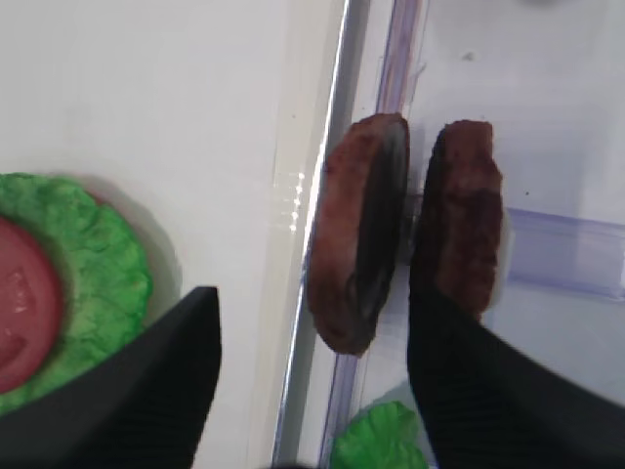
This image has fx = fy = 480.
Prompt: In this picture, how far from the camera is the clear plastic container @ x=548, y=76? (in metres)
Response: 0.214 m

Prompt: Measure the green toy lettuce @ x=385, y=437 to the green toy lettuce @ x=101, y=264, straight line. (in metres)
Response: 0.153 m

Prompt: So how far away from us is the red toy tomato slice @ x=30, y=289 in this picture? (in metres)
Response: 0.217 m

